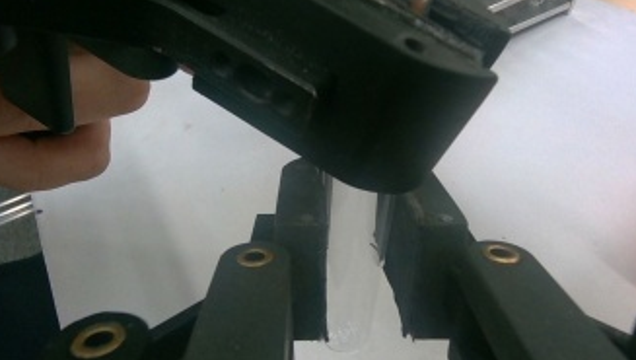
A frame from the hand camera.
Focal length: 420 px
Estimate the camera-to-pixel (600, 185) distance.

Estimated at 24.4 cm.

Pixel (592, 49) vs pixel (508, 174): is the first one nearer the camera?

No.

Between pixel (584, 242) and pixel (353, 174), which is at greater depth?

Pixel (584, 242) sits farther back.

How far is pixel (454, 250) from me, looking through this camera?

About 7.8 cm from the camera.

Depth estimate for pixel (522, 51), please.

I'd say 34.4 cm.

